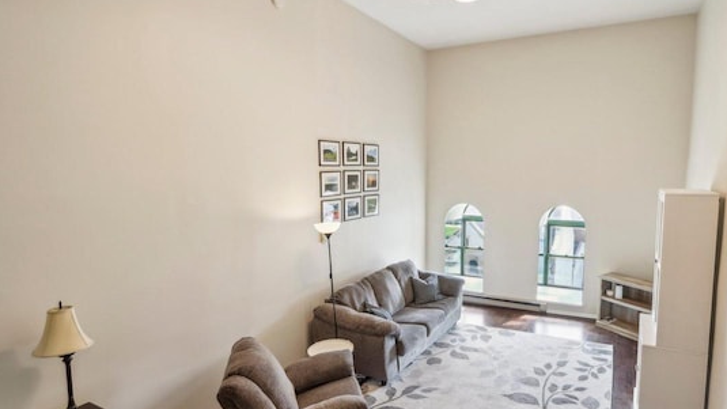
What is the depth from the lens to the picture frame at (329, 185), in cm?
486.1
